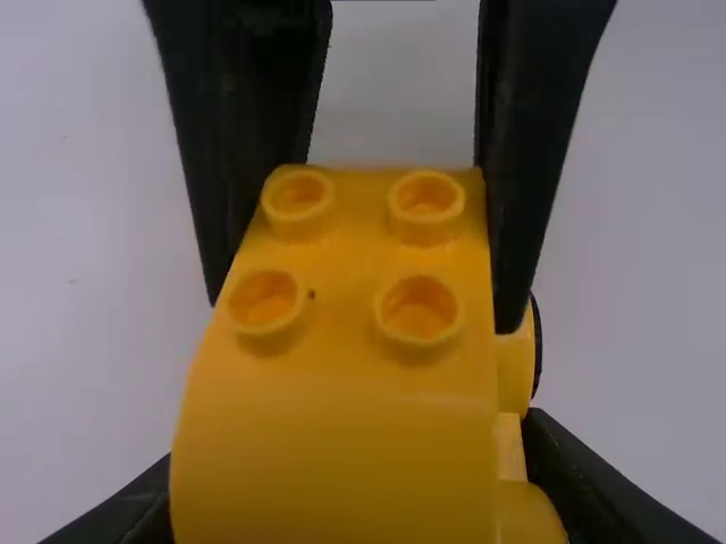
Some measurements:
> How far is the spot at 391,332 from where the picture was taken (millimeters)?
49
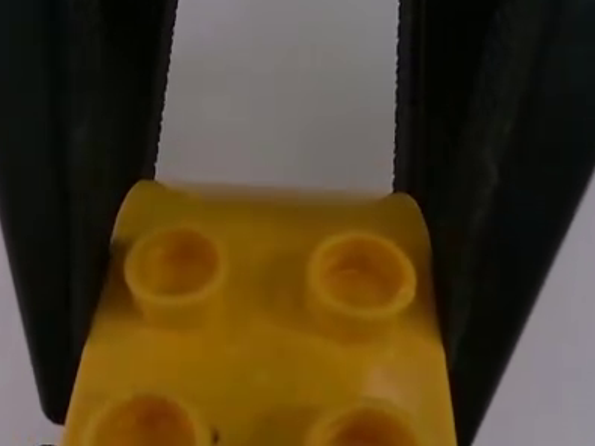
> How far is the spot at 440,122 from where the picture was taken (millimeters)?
82
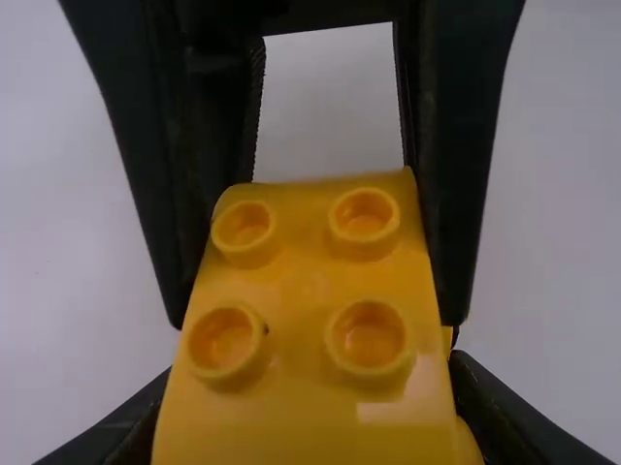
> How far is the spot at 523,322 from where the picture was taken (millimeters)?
111
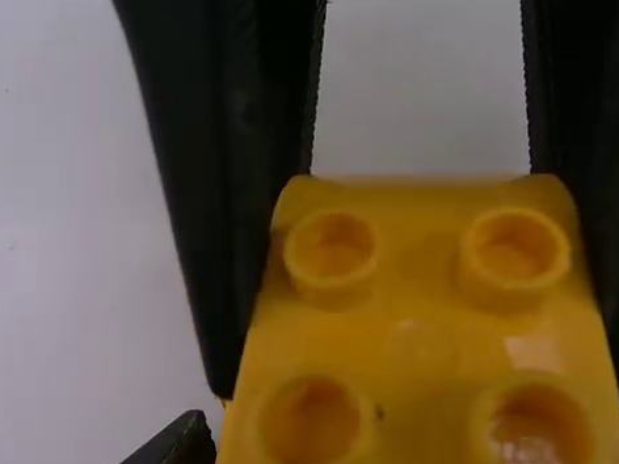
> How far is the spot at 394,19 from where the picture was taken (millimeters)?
183
